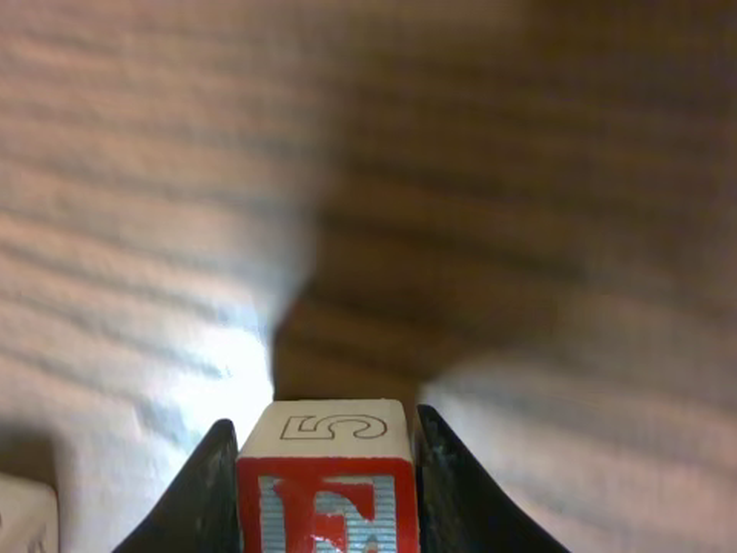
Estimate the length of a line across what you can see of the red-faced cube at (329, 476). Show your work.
Physical size ~ 2.8 cm
Endpoints: (238, 476), (413, 476)
Apparent size = 413 - 238 = 175 px
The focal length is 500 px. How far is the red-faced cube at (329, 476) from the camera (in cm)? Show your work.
Depth = focal length * physical size / apparent size = 500 * 2.8 / 175 = 8.0 cm
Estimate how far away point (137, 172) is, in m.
0.107
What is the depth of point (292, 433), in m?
0.089
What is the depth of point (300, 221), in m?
0.104
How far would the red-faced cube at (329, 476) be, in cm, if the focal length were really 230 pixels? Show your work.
Depth = focal length * physical size / apparent size = 230 * 2.8 / 175 = 3.7 cm
